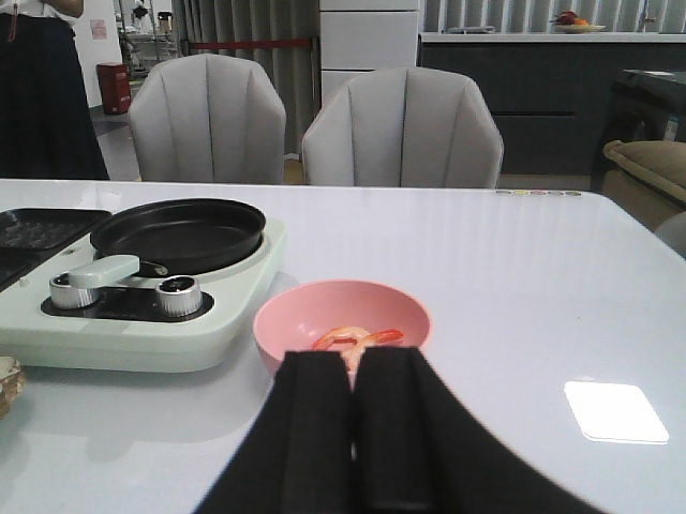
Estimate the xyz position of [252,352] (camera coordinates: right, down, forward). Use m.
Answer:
(-0.076, 0.093, 0.455)

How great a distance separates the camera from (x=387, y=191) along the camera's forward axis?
89.1 cm

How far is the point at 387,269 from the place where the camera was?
2.010 ft

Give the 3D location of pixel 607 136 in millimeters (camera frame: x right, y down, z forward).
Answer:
(1020, -413, 2033)

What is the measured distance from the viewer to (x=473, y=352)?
46.0 centimetres

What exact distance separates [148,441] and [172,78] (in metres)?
1.57

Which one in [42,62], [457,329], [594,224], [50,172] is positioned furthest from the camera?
[50,172]

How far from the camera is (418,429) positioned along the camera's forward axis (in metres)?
0.09

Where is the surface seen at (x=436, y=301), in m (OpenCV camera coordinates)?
(0.100, 0.059, 0.544)

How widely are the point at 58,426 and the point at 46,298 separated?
10.4cm

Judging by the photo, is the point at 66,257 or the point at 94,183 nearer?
the point at 66,257

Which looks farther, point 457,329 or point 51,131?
point 51,131

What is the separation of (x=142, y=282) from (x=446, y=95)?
1.03 m

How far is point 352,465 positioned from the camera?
84mm

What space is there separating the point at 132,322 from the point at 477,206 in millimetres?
574

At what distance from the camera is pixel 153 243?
0.53 metres

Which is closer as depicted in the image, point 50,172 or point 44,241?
point 44,241

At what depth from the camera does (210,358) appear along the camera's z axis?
39.3cm

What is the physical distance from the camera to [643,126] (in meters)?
1.80

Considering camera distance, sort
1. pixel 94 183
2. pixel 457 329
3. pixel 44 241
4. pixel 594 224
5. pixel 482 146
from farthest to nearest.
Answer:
pixel 482 146 → pixel 94 183 → pixel 594 224 → pixel 44 241 → pixel 457 329

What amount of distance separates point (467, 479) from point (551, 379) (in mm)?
394

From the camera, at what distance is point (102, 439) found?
14.28 inches

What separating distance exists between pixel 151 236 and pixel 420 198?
45.0 centimetres
